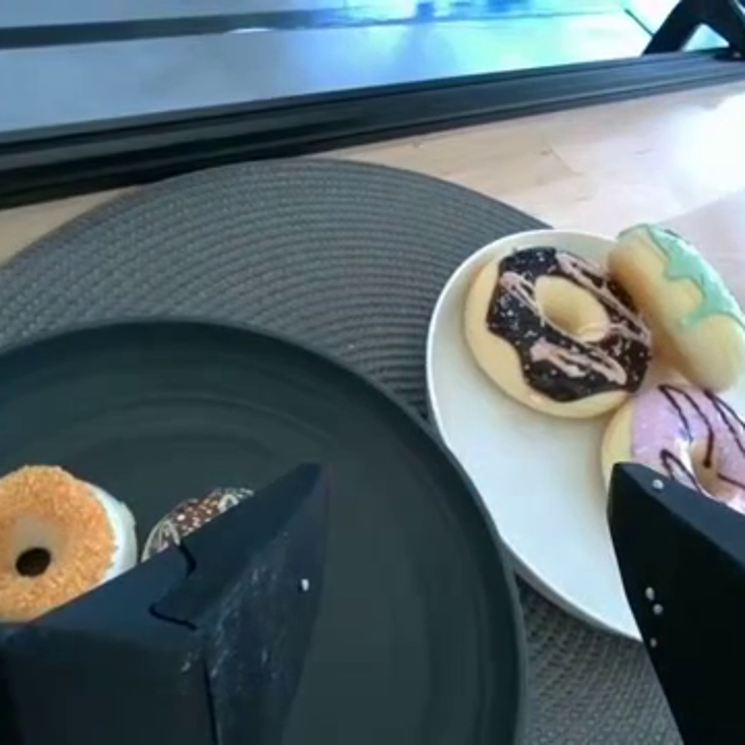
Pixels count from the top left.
- Hand cam up/down from the gripper axis for the orange donut at <32, 543>: down
- the white plate at <572, 570> L-R distance from jaws: right 5 cm
- tool tip to the black plate at <361, 477>: 12 cm
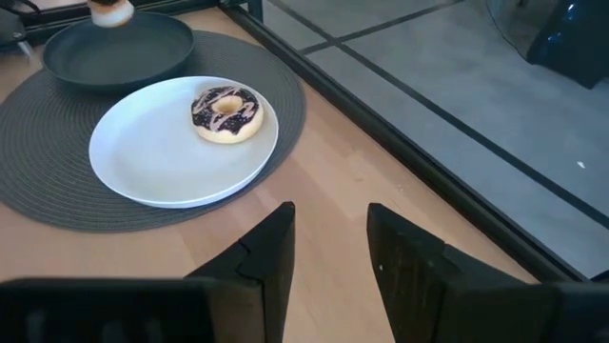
- the purple-iced donut at <226, 112> L-R distance from jaws: left 10 cm
- tool tip to the white plate at <152, 163>: 28 cm
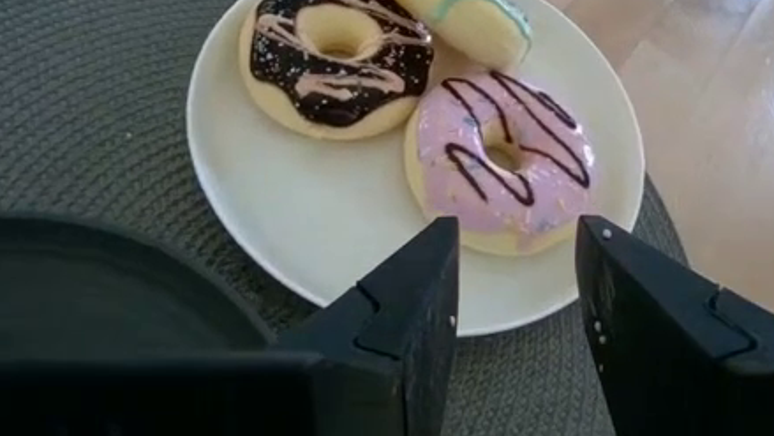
- the round white plate at <295, 219> L-R distance from jaws: left 7 cm
